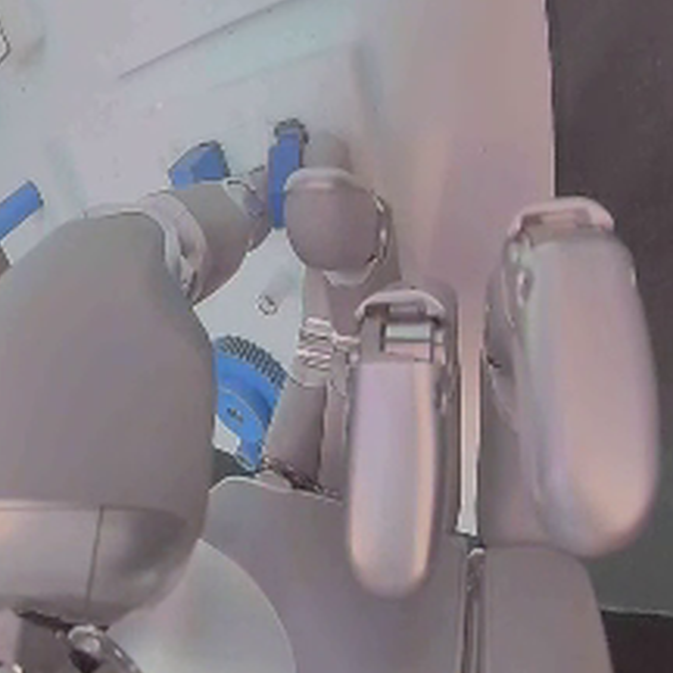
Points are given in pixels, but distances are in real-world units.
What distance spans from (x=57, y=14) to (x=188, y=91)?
3.11 inches

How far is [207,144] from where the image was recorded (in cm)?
14.1

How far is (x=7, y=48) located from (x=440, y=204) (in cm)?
19.7

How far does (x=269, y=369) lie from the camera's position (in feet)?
0.70

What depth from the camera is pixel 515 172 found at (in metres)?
0.12

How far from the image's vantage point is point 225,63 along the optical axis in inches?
4.98

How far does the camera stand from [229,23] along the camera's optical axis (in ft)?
0.36

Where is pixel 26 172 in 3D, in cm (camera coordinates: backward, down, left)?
(-21.0, -7.9, 19.6)

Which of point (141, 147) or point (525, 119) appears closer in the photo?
point (525, 119)

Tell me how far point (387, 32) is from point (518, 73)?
0.04 metres

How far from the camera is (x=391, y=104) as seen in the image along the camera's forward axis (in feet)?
0.38

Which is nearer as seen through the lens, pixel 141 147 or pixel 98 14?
pixel 98 14

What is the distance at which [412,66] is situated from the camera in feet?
0.35

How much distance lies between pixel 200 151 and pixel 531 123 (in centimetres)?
10.8

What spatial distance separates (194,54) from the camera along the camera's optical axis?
12.9 centimetres

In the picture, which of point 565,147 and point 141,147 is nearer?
point 565,147

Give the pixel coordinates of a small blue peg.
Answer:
(285, 160)

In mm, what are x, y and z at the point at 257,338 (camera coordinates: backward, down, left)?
(-214, 1, 40)
